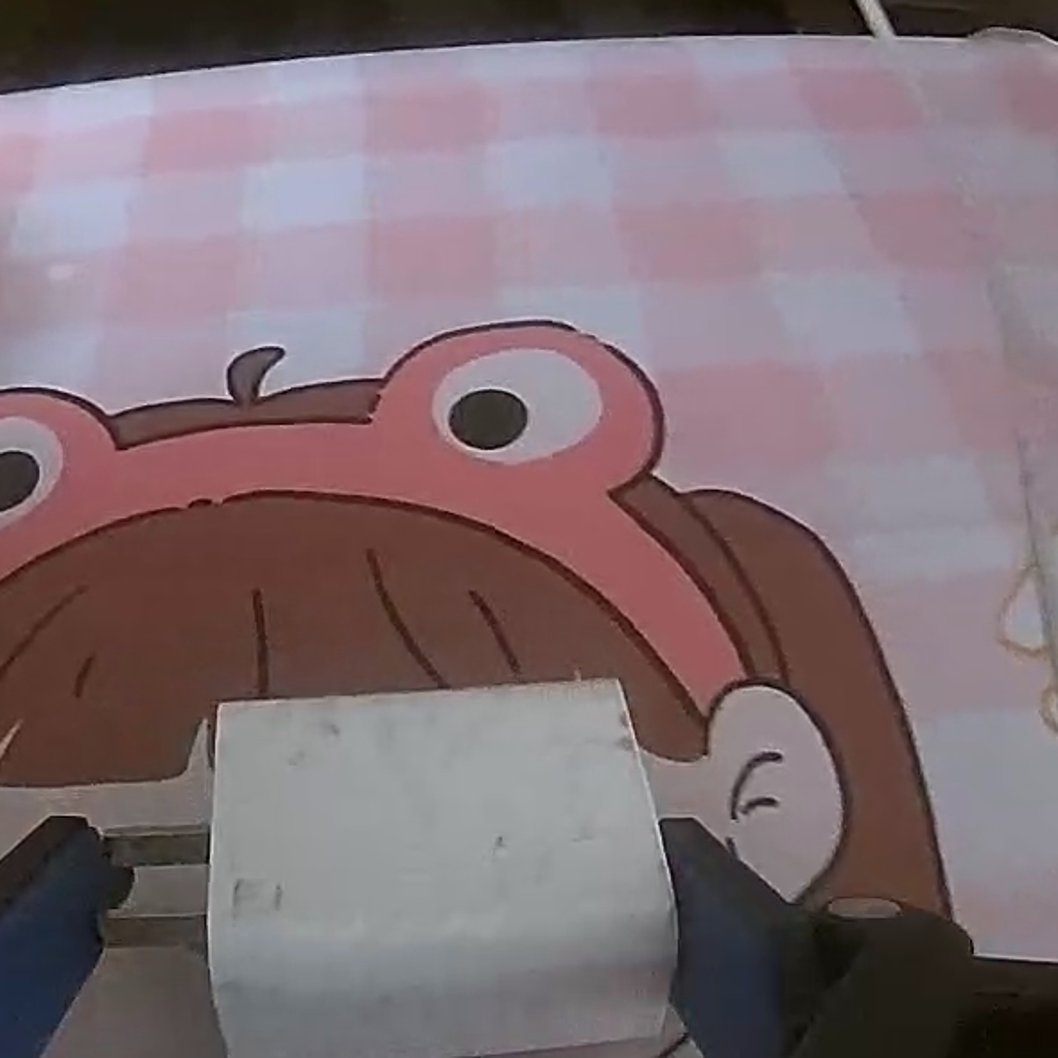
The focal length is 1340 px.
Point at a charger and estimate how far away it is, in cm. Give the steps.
Pixel: (438, 877)
Opposite edges: (205, 891), (667, 862)
Apparent size = √((667 − 205)² + (891 − 862)²) = 463 px
True size ≈ 4.7 cm
Depth = focal length × true size ÷ apparent size = 1340 × 4.7 ÷ 463 = 13.6 cm
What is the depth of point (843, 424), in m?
0.225
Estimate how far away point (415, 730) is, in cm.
14.6
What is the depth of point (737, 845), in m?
0.174
